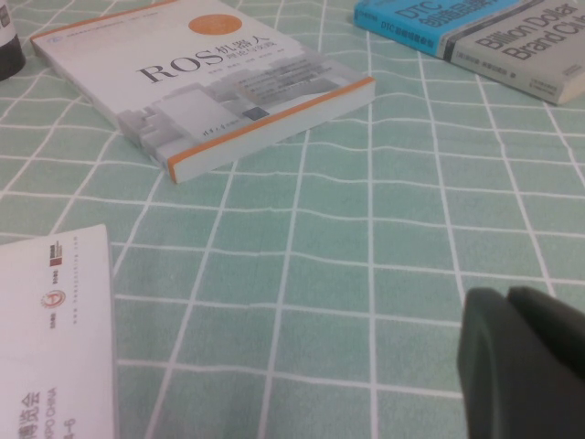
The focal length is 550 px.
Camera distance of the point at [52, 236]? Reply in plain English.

The image puts the point at [52, 236] at a depth of 0.300 m.

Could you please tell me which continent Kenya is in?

Kenya is in Africa.

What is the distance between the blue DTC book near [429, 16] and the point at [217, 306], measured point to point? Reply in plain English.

The estimated distance from the point at [217, 306] to the blue DTC book near [429, 16] is 0.381 m.

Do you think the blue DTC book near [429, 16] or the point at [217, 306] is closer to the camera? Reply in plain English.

Comparing the blue DTC book near [429, 16] and the point at [217, 306], the smaller distance from the camera belongs to the point at [217, 306].

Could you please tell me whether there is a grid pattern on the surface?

Yes, the surface has a grid of pale lines.

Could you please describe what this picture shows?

The picture shows a few books and a printed paper item lying on a green surface with a pale grid pattern, with a dark object, probably part of the gripper, at the lower right.

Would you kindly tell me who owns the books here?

I'm sorry, but I can't tell from the photo who owns them.

